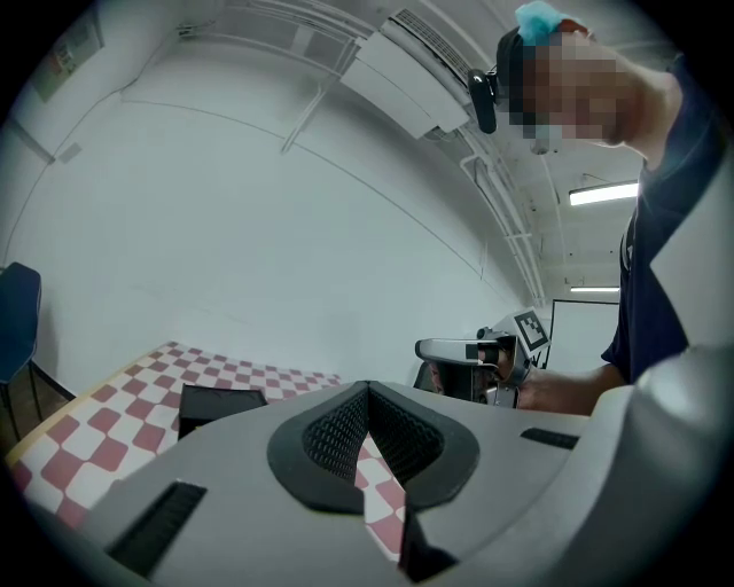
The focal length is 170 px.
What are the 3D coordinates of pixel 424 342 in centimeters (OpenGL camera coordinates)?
(7.7, -6.3, -21.4)

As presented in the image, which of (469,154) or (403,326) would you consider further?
(469,154)

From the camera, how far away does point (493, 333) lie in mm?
215

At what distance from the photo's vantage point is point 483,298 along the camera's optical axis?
218.5 centimetres

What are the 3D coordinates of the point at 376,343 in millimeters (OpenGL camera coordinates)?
(80, -366, -1246)

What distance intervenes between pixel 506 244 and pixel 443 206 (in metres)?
2.305

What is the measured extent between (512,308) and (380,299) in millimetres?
3486

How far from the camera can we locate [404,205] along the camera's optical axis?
139.8cm

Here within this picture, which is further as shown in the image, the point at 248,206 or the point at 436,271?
the point at 436,271

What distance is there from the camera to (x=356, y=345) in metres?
1.158

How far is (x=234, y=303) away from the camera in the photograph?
788 mm

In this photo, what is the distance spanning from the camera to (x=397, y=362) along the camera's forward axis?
1.350 m

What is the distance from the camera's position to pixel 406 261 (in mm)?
1397

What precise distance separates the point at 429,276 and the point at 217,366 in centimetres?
165.5

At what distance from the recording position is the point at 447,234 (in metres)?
1.729

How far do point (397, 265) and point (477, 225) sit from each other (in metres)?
1.767

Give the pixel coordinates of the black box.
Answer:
(217, 402)

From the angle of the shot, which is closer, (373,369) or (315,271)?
(315,271)
